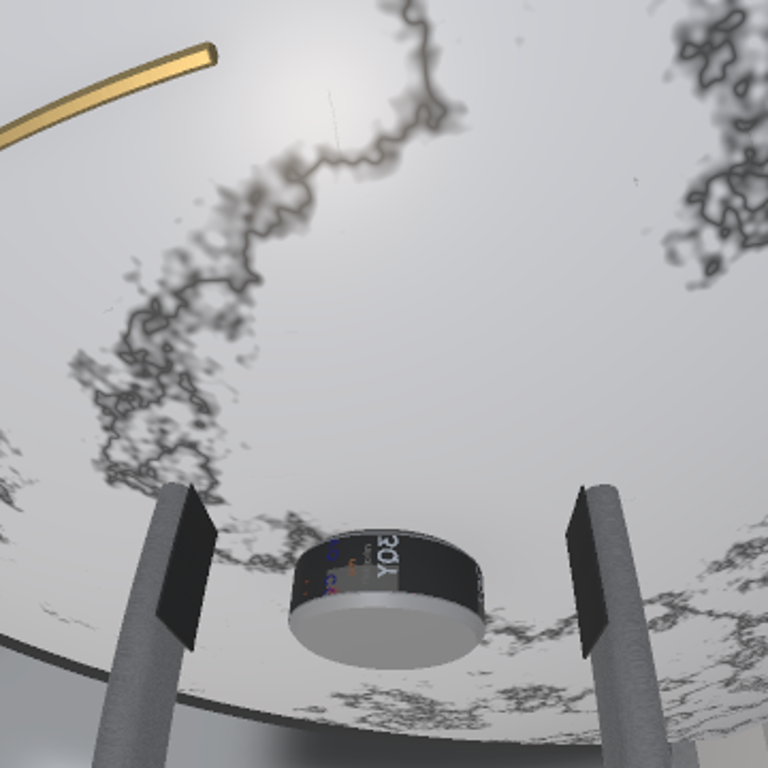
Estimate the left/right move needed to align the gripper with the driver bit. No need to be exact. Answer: Left by 66 millimeters.
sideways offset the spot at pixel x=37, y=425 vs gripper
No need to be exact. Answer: Left by 143 millimeters.
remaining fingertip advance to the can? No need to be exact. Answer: 30 millimeters.
